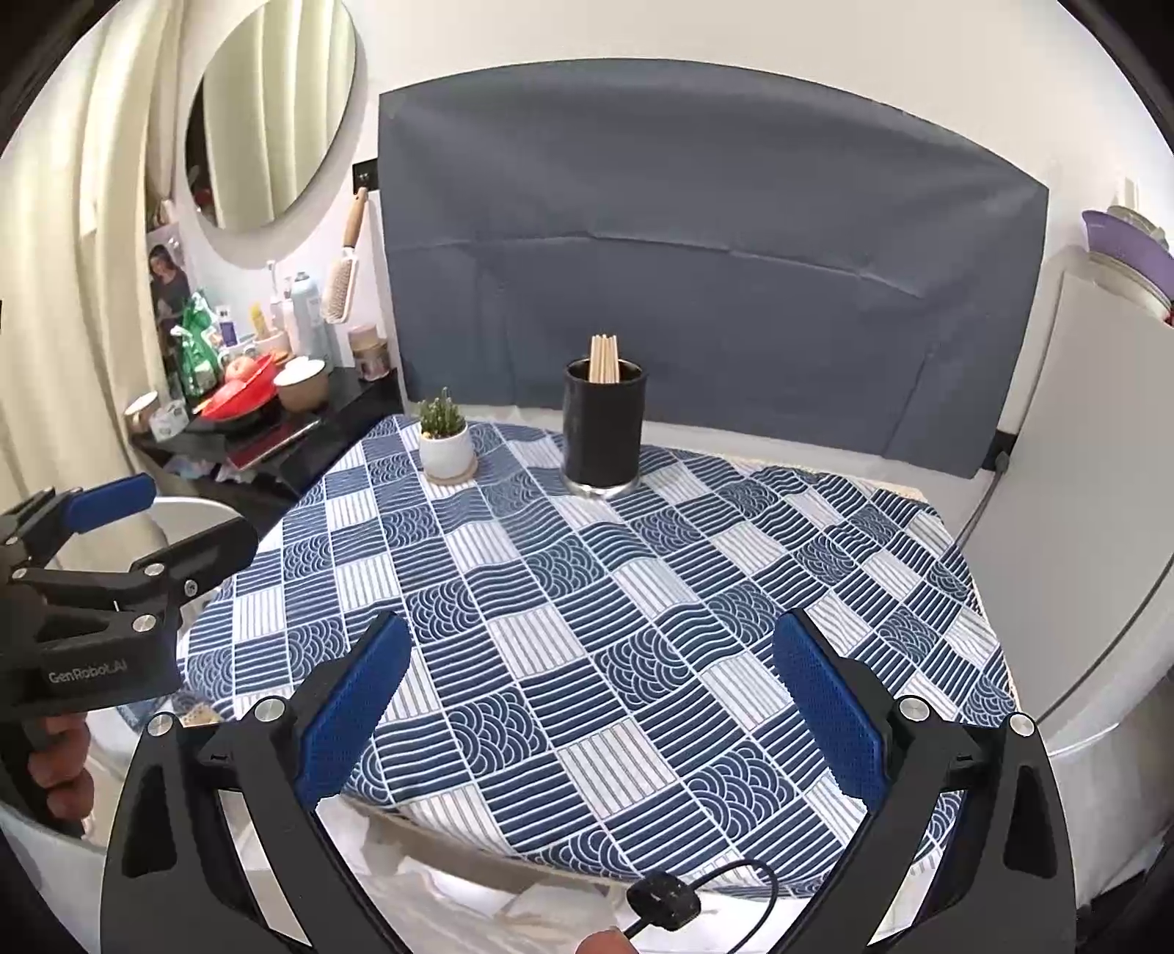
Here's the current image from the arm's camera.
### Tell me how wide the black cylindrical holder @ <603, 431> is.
10 centimeters.

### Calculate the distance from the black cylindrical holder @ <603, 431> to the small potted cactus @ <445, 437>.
22 centimeters.

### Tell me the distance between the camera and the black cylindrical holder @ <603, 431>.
56 centimeters.

